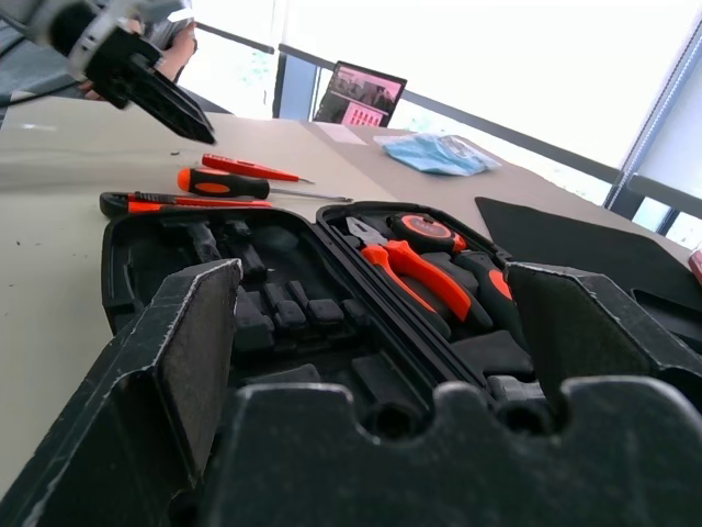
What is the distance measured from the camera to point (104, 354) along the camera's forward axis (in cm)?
6.1

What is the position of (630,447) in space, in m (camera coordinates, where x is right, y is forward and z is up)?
(0.028, 0.043, -0.019)

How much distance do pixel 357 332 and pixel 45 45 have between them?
323 mm

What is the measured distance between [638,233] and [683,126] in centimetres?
31.3

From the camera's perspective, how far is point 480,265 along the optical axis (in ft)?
1.098

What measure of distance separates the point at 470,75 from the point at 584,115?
0.960 ft

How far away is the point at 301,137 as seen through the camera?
0.671 m

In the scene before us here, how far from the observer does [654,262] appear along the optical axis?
1.714 feet

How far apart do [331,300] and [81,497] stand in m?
0.225

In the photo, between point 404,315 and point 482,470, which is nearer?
point 482,470

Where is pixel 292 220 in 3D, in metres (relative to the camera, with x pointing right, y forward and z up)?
(-0.045, 0.345, 0.031)

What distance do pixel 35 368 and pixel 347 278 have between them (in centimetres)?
17.6

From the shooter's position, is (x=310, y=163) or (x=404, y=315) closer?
(x=404, y=315)

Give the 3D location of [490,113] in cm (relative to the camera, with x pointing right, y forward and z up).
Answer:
(33.4, 102.0, 34.1)

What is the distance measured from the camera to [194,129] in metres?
0.373

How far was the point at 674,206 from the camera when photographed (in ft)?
2.575

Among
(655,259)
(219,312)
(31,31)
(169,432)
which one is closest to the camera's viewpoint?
(169,432)

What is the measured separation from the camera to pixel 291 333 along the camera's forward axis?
0.234m

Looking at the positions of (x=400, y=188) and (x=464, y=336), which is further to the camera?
(x=400, y=188)

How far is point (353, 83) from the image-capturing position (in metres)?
1.134

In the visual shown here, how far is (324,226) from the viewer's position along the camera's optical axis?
0.338 meters

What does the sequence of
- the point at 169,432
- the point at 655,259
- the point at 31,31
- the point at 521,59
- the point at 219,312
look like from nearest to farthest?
the point at 169,432 < the point at 219,312 < the point at 31,31 < the point at 655,259 < the point at 521,59

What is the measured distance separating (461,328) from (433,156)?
0.471 m
